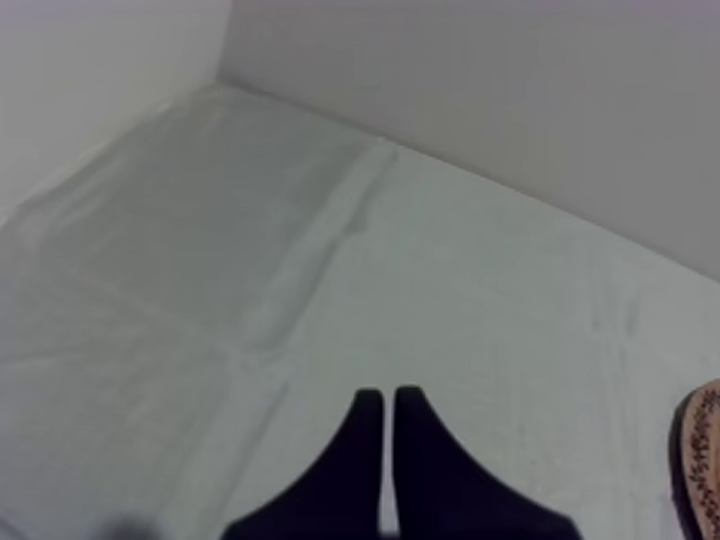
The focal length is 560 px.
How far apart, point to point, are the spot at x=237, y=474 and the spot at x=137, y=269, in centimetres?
18.7 centimeters
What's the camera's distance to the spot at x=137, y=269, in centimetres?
39.7 centimeters
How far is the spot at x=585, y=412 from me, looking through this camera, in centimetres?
37.5 centimeters
